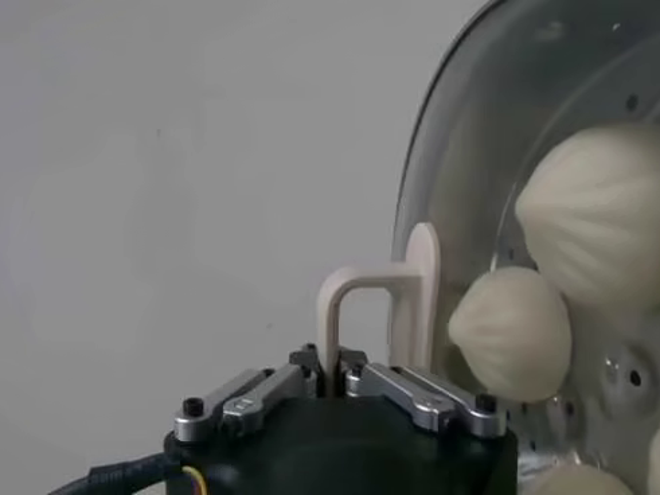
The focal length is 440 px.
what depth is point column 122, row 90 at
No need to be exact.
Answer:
19 inches
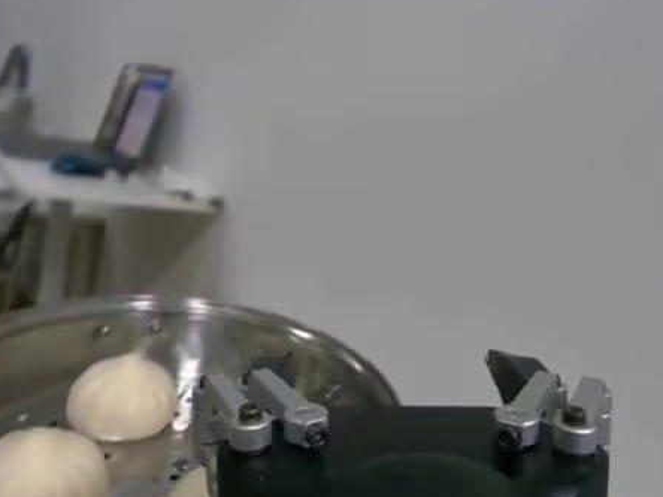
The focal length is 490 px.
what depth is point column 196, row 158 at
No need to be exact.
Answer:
45 inches
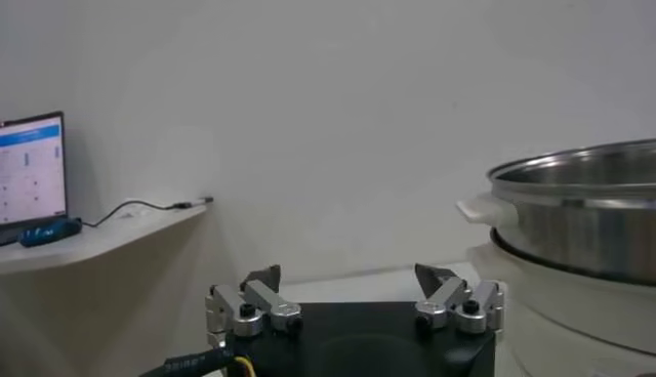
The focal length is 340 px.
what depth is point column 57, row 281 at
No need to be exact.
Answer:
33 inches
